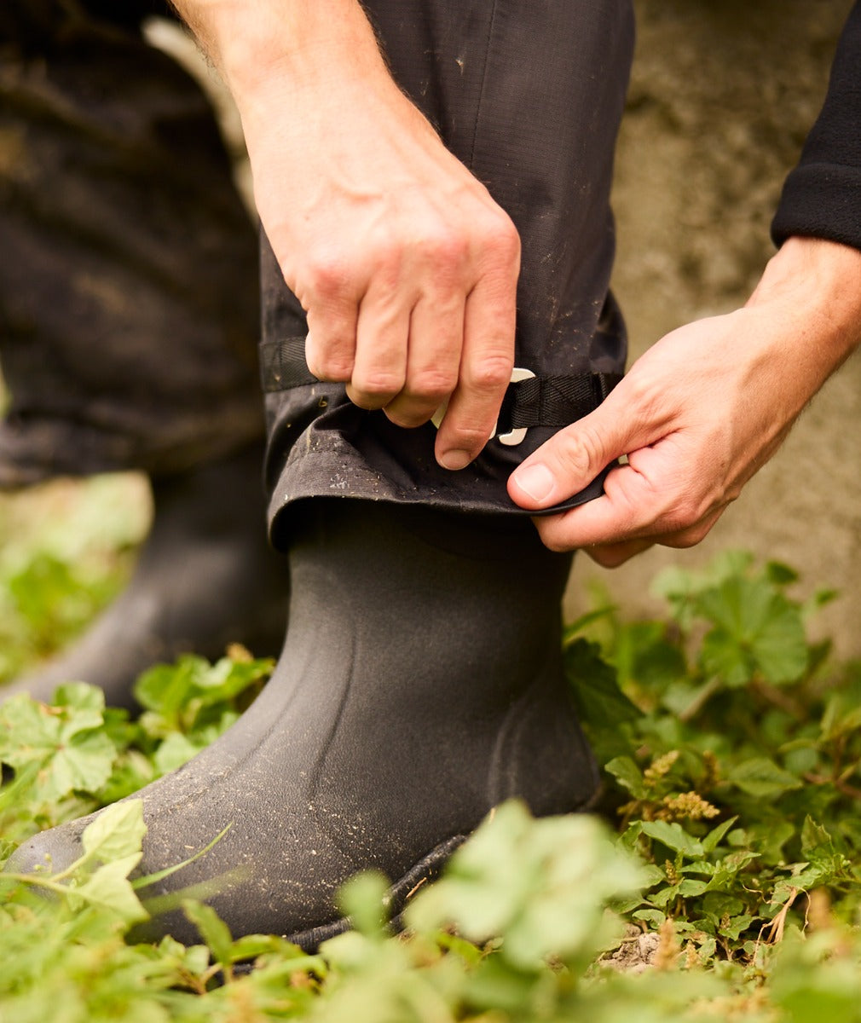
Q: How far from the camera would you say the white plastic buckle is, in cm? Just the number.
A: 56.6
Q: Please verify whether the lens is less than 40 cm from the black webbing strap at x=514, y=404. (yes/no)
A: no
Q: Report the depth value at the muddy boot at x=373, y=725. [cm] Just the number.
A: 58.3
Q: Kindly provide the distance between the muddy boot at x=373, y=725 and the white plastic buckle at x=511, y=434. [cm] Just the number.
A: 13.3
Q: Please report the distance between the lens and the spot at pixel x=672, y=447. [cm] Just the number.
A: 56.5
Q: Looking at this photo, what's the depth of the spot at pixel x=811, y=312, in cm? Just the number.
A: 57.8
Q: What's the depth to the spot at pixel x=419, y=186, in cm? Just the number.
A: 50.9
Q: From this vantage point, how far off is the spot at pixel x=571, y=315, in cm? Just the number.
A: 59.3
